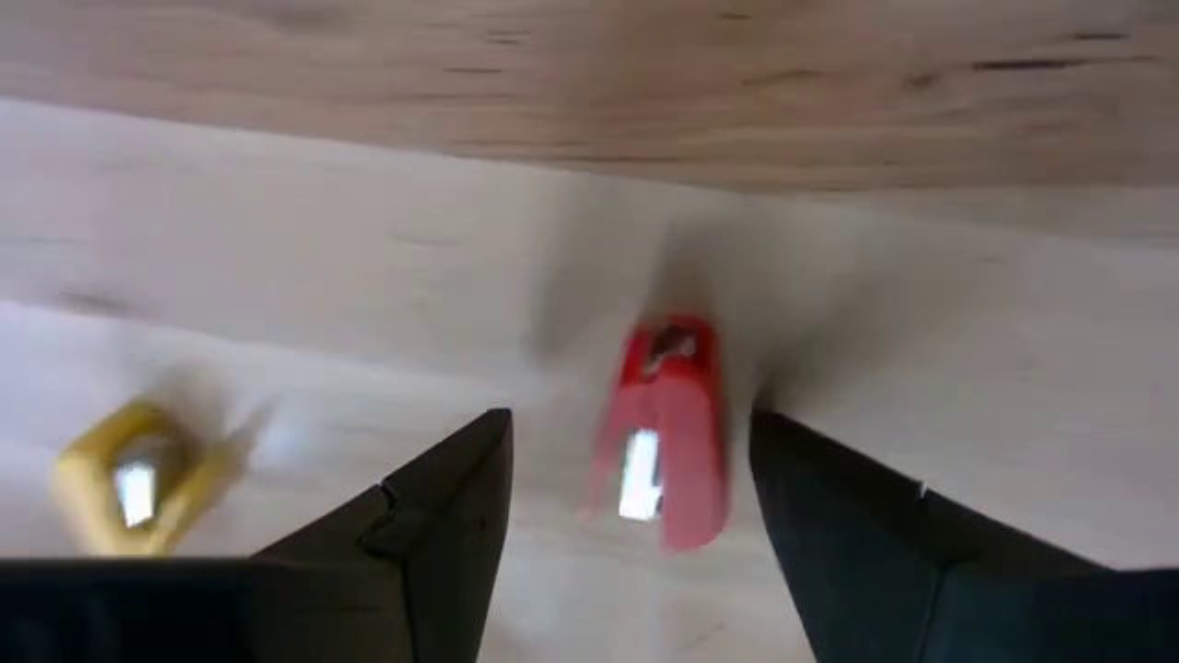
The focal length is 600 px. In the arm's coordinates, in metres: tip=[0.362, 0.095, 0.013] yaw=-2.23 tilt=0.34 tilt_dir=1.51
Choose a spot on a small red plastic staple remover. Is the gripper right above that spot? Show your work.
Small red plastic staple remover: pixel (660, 426)
Spot straight below the gripper: (648, 441)
Gap right in the image ≈ 0.004 m
Gap up in the image ≈ 0.012 m
Image right, in the arm's axes = (cos(yaw), sin(yaw)) = (cos(-2.23), sin(-2.23)) = (-0.612, -0.790)
Image up, in the arm's axes = (-sin(yaw), cos(yaw)) = (0.790, -0.612)
Move = gap right * image right + gap up * image up = 0.004 * (-0.612, -0.790) + 0.012 * (0.790, -0.612) = (0.007, -0.011) m
New position = tip + move = (0.362, 0.095) + (0.007, -0.011) = (0.369, 0.084) m
Distance to move = sqrt(0.007^2 + (-0.011)^2) = 0.013 m
Lined up (within 0.02 m)? 0.013 < 0.02, so yes
